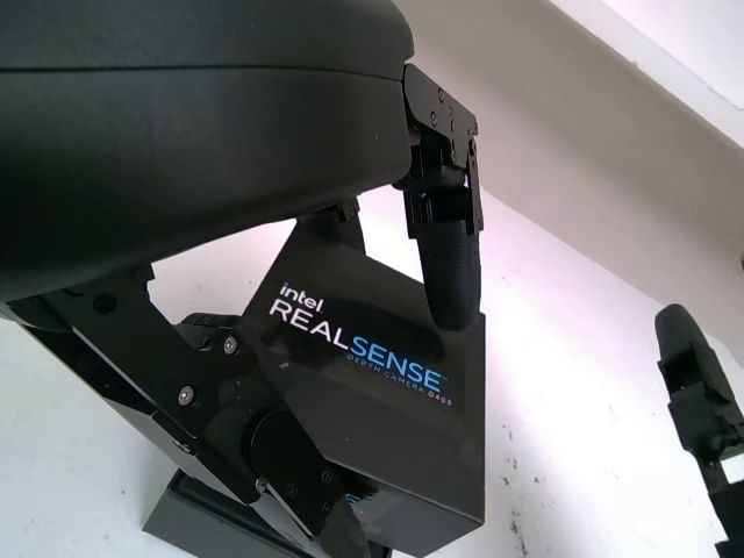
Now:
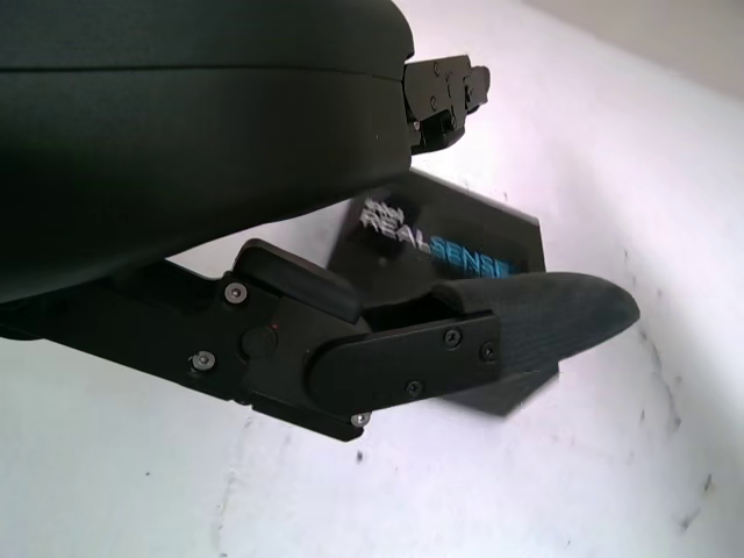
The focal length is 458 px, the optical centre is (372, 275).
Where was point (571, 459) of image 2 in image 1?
out of view
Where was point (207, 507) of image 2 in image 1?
out of view
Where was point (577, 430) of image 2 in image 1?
out of view
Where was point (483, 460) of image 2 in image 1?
out of view
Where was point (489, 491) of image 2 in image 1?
out of view
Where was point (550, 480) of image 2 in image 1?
out of view
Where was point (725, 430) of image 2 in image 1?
out of view
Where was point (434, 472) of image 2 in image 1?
out of view
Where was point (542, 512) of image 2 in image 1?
out of view
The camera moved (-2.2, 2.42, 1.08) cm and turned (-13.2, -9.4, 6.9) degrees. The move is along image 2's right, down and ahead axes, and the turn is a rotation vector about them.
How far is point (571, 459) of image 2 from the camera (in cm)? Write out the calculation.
Match in image 1: out of view, so can't triangulate
Estimated depth ≈ 19.9 cm
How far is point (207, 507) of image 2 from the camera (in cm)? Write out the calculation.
Match in image 1: out of view, so can't triangulate
Estimated depth ≈ 14.8 cm
